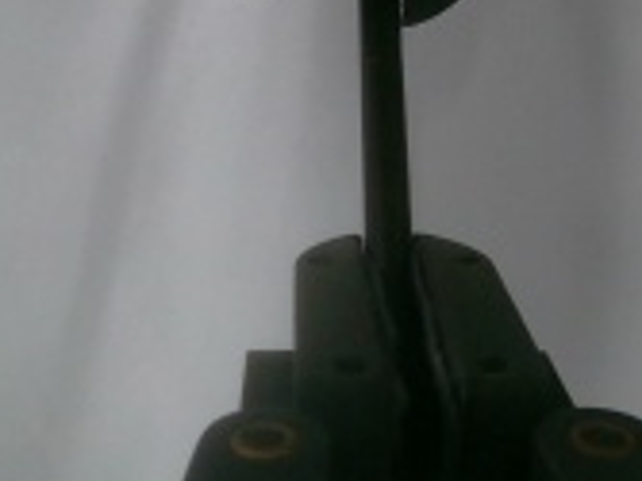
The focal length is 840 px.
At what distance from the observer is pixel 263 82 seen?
0.180 m

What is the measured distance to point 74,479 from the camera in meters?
0.155

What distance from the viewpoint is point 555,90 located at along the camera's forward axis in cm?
19.0

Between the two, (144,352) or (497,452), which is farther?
(144,352)

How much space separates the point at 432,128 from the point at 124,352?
0.081 m

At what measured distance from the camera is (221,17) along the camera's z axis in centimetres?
18.2

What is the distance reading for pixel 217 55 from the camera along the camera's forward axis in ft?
0.591

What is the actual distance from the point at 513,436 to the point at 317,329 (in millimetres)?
23

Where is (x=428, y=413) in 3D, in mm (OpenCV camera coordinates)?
(11, 18, 87)

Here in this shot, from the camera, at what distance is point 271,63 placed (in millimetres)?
181

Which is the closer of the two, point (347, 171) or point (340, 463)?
point (340, 463)

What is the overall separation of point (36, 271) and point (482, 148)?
0.319ft

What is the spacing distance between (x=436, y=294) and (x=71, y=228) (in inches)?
3.81

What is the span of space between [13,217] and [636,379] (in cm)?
13.3

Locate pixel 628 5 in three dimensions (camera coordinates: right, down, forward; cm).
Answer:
(7.2, -5.5, 19.8)

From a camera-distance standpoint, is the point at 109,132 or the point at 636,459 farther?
the point at 109,132

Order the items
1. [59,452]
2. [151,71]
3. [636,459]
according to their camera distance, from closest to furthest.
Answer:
[636,459] < [59,452] < [151,71]

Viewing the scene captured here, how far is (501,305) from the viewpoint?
0.091 m

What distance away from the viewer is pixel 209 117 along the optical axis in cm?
17.6

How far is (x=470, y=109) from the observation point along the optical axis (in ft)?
0.609

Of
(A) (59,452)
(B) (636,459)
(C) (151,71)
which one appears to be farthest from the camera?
(C) (151,71)

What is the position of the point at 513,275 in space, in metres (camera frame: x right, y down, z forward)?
(0.041, 0.007, 0.178)

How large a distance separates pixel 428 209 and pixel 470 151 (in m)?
0.017
